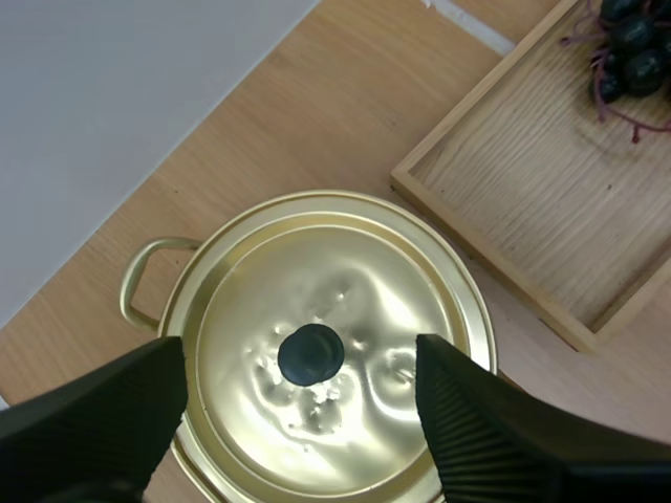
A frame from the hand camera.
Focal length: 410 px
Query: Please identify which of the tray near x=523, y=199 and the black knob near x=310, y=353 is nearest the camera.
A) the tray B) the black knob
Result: B
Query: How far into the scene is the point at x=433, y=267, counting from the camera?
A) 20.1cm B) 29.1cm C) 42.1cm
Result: A
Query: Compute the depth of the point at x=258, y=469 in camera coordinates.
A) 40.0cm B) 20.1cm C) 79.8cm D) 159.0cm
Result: B
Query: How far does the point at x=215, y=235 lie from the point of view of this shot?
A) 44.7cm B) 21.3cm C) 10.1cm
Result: B
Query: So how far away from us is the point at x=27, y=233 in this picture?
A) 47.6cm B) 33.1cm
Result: B
